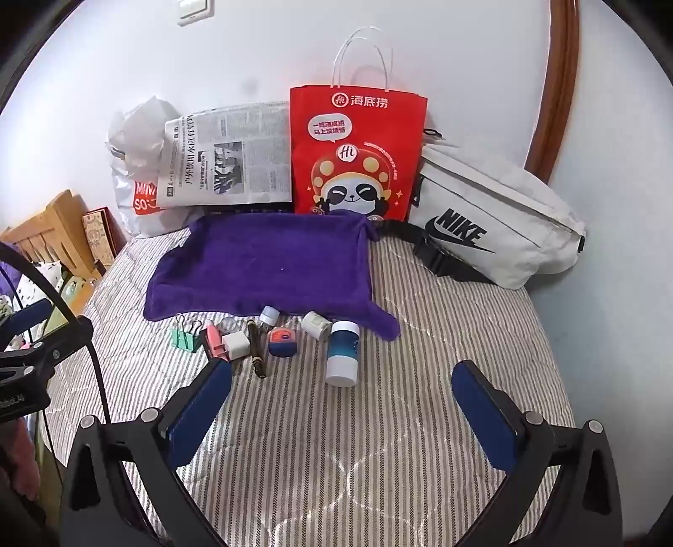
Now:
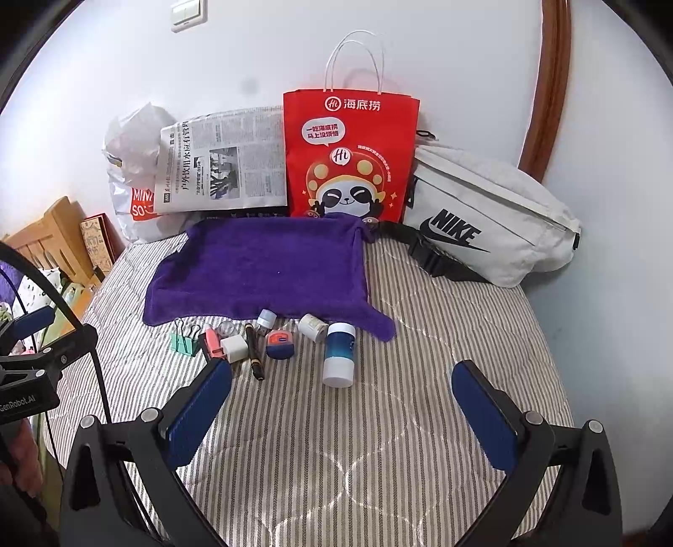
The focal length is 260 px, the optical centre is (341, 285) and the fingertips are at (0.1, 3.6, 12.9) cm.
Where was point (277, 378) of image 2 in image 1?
[279, 377]
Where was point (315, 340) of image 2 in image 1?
[318, 338]
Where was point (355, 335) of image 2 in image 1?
[359, 334]
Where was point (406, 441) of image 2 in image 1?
[409, 442]
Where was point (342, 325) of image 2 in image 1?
[346, 323]
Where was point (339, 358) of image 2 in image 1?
[343, 357]
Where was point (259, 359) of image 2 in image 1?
[261, 357]
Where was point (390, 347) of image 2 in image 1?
[393, 347]
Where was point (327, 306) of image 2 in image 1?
[331, 304]
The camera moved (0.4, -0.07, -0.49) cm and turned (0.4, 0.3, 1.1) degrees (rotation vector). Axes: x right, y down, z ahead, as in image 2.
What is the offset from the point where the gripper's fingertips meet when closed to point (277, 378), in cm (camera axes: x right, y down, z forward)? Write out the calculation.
Match in image 1: (279, 377)
Lens distortion: small
With the camera's turn undone = (279, 377) rotated by (-0.4, -0.3, -1.1) degrees = (279, 380)
Disparity in x = 279 - 277 = 2 px, too small to triangulate
Depth ~ 30.1 cm
Right of the camera ~ -8.0 cm
Down from the camera ~ 11.6 cm
Offset = (right, down, depth) - fingertips = (-8.0, 11.6, 30.1) - (0.1, 3.6, 12.9) = (-8.1, 8.0, 17.2) cm
Would the fingertips close on that exact spot? no
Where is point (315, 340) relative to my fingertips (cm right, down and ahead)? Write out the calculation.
Match in image 1: (318, 338)
Lens distortion: small
With the camera's turn undone = (318, 338) rotated by (-0.4, -0.3, -1.1) degrees = (318, 340)
Disparity in x = 318 - 315 = 3 px, too small to triangulate
Depth ~ 32.4 cm
Right of the camera = (x - centre x) * depth / focal length = (315 - 341) * 32.4 / 260 = -3.2 cm
Down from the camera = (y - centre y) * depth / focal length = (340 - 285) * 32.4 / 260 = 6.9 cm
Offset = (right, down, depth) - fingertips = (-3.2, 6.9, 32.4) - (0.1, 3.6, 12.9) = (-3.3, 3.3, 19.5) cm
Would the fingertips close on that exact spot? no
